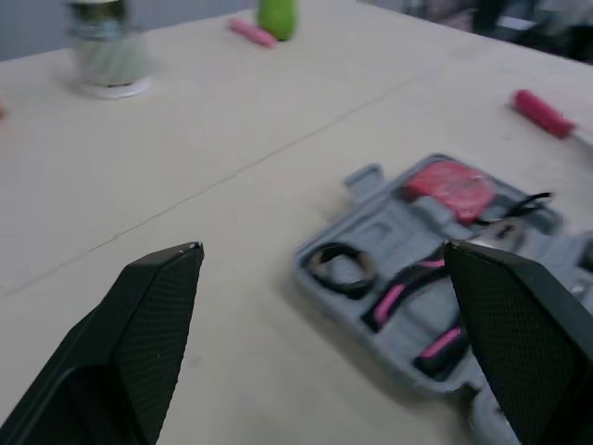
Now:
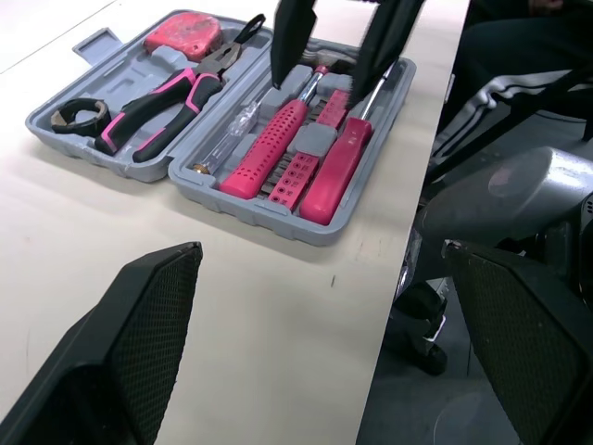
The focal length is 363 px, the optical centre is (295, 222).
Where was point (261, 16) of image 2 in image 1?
[546, 194]
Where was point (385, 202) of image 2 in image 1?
out of view
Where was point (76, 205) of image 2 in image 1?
[326, 391]
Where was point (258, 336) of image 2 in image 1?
out of view
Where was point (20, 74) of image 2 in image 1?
[263, 176]
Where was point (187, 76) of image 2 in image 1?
hidden
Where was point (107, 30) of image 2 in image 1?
[376, 167]
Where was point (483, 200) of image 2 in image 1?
out of view
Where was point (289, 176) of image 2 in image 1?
out of view
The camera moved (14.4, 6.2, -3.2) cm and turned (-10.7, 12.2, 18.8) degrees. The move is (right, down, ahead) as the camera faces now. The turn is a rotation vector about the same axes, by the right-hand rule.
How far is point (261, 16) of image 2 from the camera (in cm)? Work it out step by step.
In image 1: (546, 194)
Lens distortion: small
With the camera's turn undone = (546, 194) rotated by (10.7, -12.2, -18.8) degrees = (424, 68)
Shift in x = 424 - 261 = 163 px
Pixels from centre = 424 - 295 = 129 px
Depth = (focal length × move right - pixels from centre × move ahead) / shift = (363 × 14.4 - 129 × (-3.2)) / 163 = (5227.2 - (-412.8)) / 163 = 5640 / 163 = 34.6 cm
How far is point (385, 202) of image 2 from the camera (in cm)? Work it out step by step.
In image 1: out of view, so can't triangulate
Depth by eye ≈ 24.1 cm
